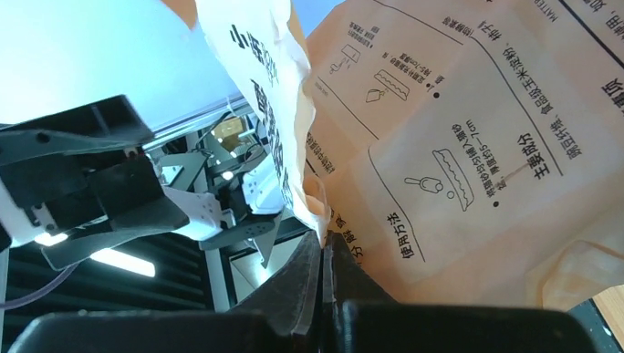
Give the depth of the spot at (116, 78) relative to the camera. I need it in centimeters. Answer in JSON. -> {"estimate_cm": 73.1}
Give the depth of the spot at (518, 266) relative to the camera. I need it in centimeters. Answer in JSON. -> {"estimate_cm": 11.6}
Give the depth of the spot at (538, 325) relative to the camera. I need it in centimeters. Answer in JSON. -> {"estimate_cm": 3.2}
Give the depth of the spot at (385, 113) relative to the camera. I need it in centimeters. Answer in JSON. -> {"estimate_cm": 14.4}
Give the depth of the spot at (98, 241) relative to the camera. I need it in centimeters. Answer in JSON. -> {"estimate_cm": 30.7}
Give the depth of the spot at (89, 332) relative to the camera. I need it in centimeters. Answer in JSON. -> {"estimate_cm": 3.3}
